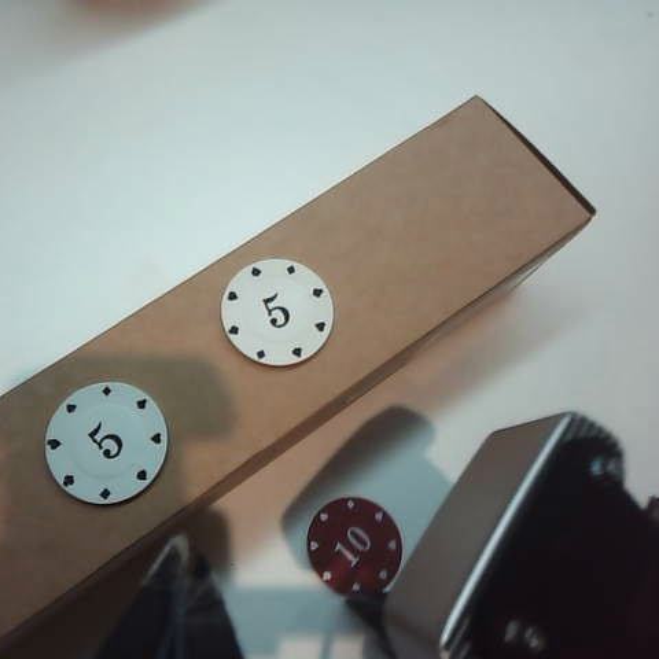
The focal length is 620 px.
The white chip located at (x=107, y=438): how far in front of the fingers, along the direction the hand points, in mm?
92 mm
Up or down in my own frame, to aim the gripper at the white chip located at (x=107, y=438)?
down
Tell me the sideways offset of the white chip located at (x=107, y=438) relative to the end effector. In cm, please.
3.5 cm to the left
